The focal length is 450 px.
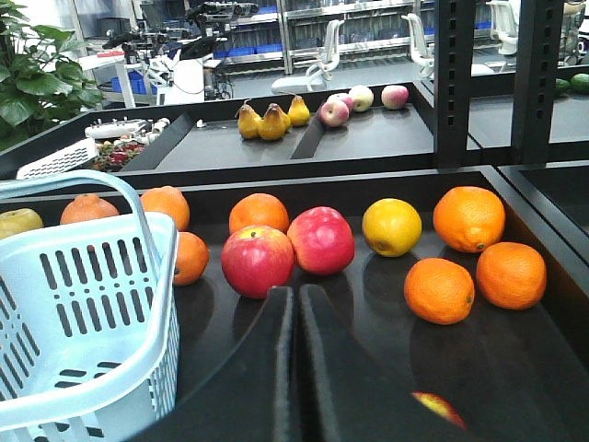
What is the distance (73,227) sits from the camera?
1.624 feet

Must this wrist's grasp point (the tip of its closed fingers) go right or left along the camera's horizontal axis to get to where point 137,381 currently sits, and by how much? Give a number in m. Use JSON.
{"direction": "left", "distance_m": 0.098}

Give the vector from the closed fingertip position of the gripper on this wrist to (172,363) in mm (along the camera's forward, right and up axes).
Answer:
(330, -117, -119)

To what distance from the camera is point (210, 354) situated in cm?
52.5

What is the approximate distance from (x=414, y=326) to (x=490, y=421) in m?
0.136

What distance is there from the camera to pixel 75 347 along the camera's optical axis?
533 millimetres

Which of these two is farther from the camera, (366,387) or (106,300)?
(106,300)

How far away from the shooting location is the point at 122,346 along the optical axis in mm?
538

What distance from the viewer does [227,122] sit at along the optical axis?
1565mm

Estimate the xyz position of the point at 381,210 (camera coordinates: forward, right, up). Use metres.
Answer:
(0.646, 0.125, 0.000)

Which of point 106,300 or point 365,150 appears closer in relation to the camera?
point 106,300

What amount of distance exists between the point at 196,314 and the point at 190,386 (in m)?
0.123

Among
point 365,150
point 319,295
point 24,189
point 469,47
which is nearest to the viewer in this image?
point 319,295

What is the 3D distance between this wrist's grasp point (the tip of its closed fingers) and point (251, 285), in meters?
0.464

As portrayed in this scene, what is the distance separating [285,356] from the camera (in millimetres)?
86

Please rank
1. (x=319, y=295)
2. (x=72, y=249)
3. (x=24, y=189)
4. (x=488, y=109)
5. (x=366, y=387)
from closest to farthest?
(x=366, y=387), (x=319, y=295), (x=24, y=189), (x=72, y=249), (x=488, y=109)

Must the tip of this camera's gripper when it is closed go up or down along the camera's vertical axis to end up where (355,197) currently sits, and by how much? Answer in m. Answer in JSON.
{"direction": "up", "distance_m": 0.052}

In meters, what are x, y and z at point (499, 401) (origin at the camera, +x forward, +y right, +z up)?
(0.427, 0.190, -0.175)

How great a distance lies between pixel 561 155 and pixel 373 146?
0.415 meters

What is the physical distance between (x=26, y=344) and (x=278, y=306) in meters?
0.498

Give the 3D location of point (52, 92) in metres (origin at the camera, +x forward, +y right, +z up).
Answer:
(2.008, -1.038, 0.512)

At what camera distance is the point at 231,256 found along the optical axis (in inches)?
23.05

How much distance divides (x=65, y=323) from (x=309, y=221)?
1.033ft

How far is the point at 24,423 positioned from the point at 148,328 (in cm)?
8.7

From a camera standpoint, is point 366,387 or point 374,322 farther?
point 374,322

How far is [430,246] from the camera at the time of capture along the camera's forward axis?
684 millimetres

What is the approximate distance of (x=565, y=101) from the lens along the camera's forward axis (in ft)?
4.339
